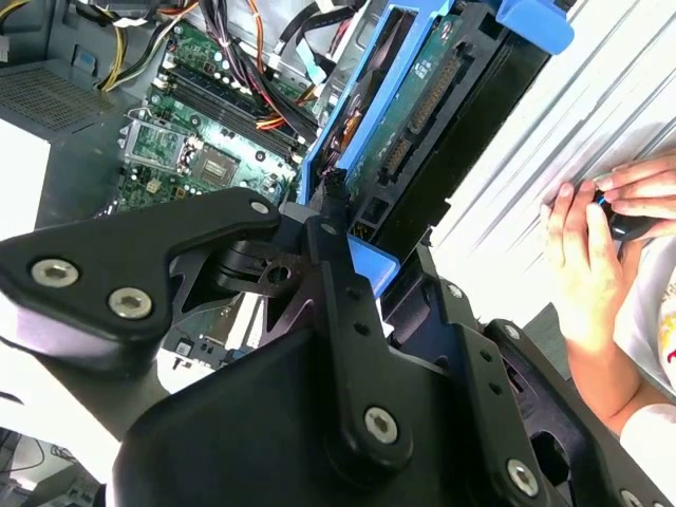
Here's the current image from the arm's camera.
sensor-to-point (x=407, y=428) distance:
2.6 inches.
distance camera to point (x=331, y=439):
2.5 inches.
deeper of point (x=427, y=452) and point (x=579, y=44):
Point (x=579, y=44).
point (x=276, y=431) depth estimate:
2.5 inches.
